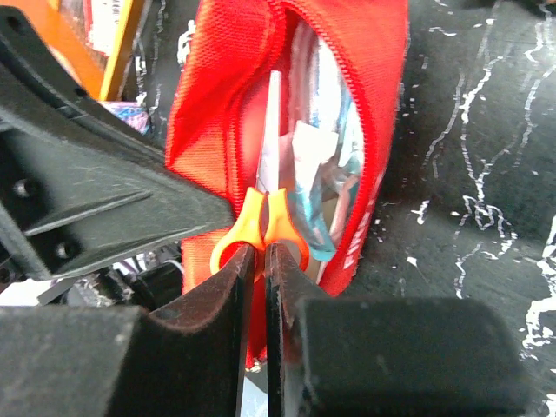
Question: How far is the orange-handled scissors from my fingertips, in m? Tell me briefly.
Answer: 0.015 meters from the fingertips.

